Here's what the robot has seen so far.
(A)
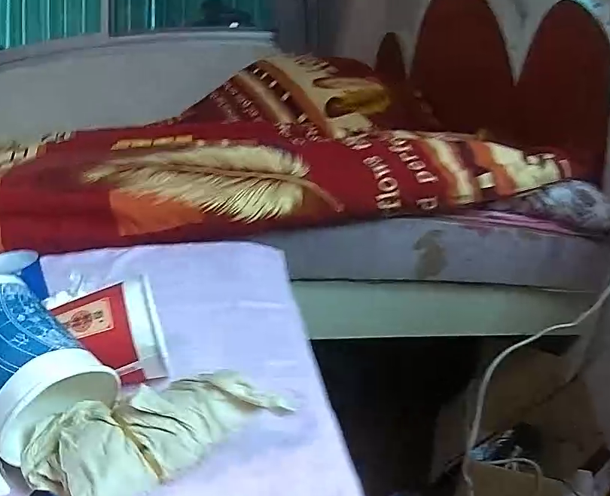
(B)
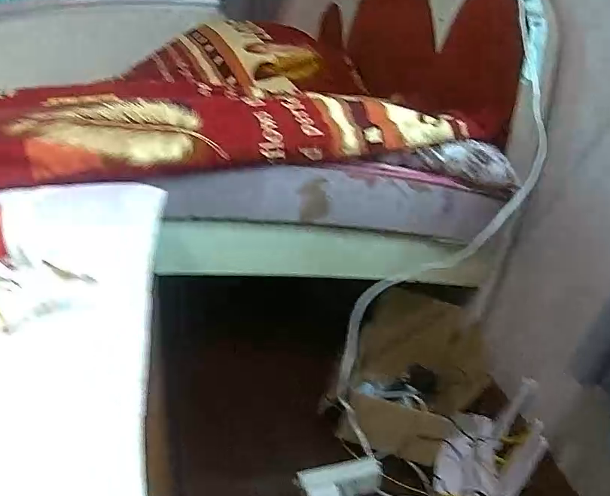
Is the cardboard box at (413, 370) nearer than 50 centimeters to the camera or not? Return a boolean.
False
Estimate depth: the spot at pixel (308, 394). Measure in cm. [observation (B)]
92.0 centimeters.
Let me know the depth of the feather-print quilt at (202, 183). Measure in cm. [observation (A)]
58.1 centimeters.
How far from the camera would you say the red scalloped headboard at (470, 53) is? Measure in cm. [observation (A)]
124.0 centimeters.
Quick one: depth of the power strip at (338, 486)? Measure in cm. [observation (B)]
64.4 centimeters.
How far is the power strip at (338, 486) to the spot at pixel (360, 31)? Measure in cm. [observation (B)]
148.7 centimeters.
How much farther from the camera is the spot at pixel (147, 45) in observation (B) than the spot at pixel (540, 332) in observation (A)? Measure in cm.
103.6 centimeters.
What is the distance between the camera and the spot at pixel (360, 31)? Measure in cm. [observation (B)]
155.8 centimeters.
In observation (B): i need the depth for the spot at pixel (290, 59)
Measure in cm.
141.0 centimeters.
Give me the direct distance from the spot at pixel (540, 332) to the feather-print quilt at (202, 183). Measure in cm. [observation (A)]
66.8 centimeters.
